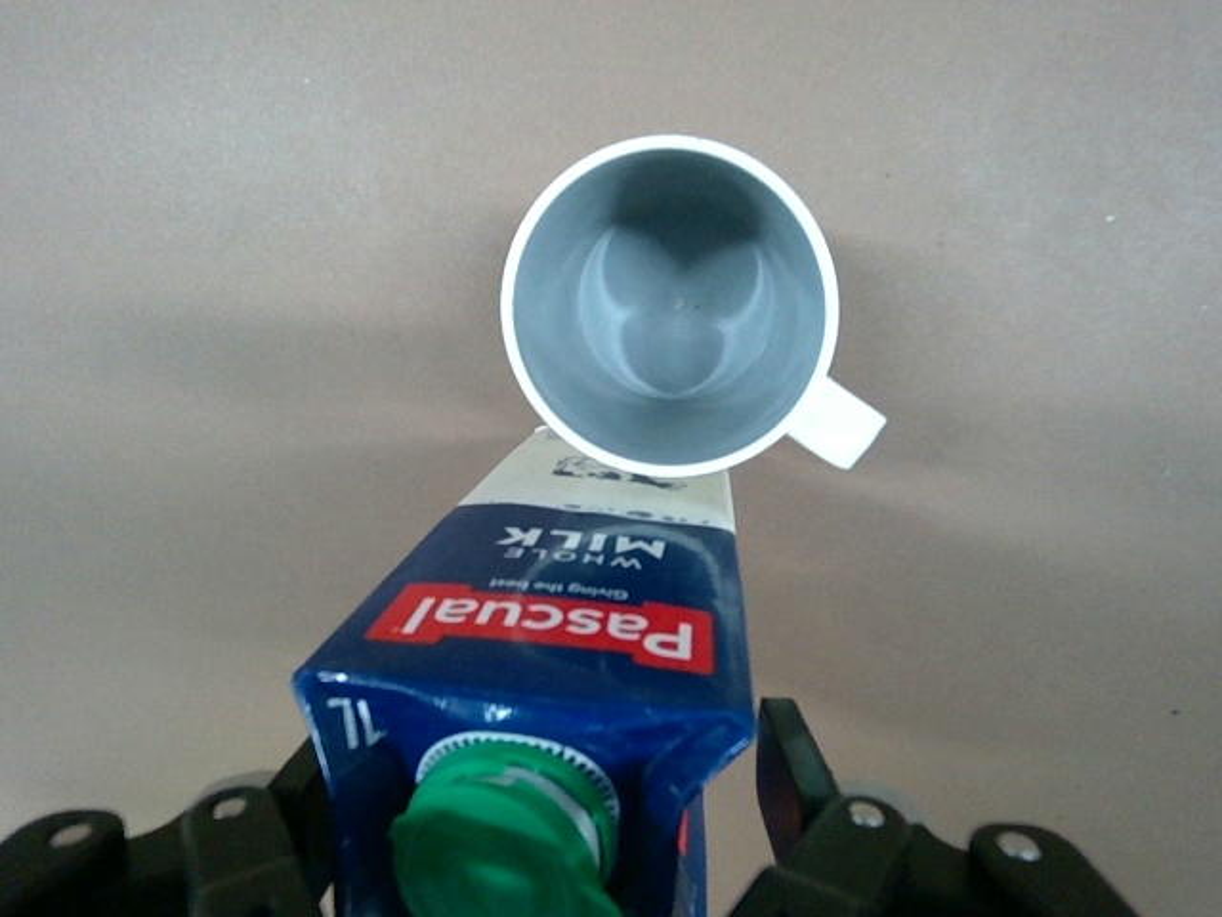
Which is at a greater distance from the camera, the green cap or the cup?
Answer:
The cup
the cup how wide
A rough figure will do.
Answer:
8 cm
